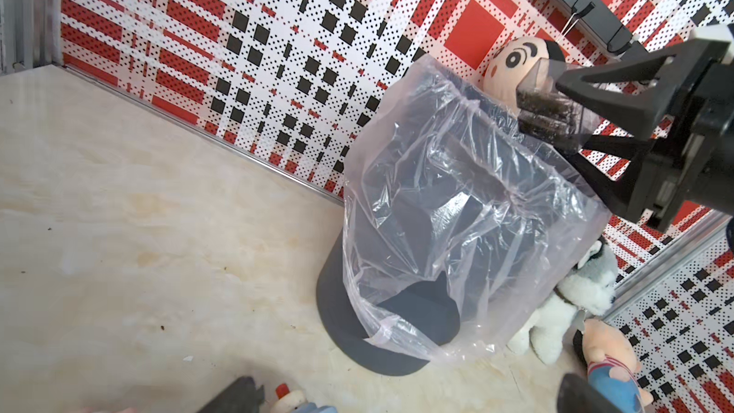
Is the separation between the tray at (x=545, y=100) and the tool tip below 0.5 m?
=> Yep.
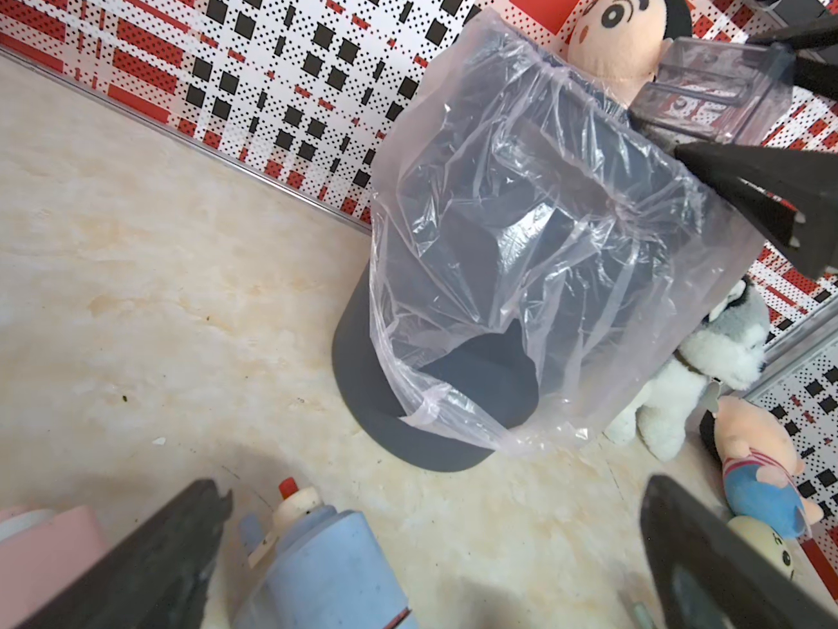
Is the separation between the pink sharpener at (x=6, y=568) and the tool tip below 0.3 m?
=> Yep.
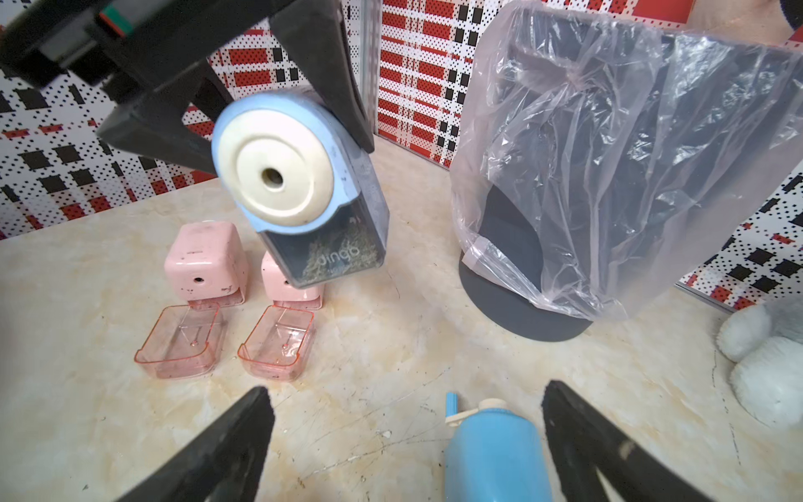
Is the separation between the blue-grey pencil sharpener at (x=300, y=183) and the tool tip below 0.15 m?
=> Yep.
